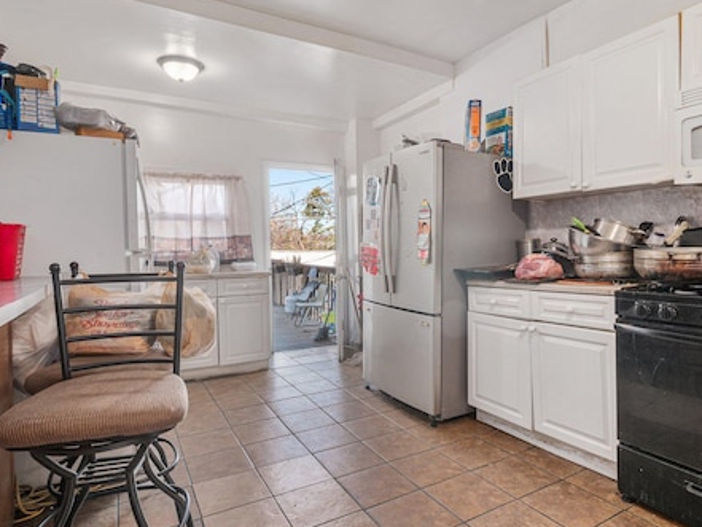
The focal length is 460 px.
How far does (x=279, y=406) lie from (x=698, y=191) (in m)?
2.84

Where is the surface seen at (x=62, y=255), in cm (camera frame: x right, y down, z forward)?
(-145, -5, 252)

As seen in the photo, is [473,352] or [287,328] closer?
[473,352]

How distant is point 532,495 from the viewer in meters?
2.01

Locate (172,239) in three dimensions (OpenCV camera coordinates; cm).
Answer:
(-173, -25, 475)

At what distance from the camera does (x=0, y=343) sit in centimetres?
180

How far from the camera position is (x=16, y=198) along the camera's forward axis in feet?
7.93

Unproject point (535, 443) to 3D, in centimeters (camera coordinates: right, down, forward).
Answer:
(101, 97, 248)

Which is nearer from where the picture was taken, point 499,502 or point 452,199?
point 499,502

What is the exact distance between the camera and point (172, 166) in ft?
15.5

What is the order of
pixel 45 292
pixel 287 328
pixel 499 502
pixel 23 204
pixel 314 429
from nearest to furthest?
pixel 45 292
pixel 499 502
pixel 23 204
pixel 314 429
pixel 287 328

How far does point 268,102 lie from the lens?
4746 mm

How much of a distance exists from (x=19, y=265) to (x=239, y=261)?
9.62 ft

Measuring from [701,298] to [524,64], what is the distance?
7.11 ft

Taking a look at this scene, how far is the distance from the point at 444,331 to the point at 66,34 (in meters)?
3.21

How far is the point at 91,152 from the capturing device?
8.33 ft

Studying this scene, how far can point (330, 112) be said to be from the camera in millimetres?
4986

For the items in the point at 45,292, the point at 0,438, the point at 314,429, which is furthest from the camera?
the point at 314,429

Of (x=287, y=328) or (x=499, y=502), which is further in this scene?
(x=287, y=328)

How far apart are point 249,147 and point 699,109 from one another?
13.6 ft

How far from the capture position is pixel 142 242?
2885 mm

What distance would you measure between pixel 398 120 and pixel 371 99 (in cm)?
43

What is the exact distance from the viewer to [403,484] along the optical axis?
217 centimetres
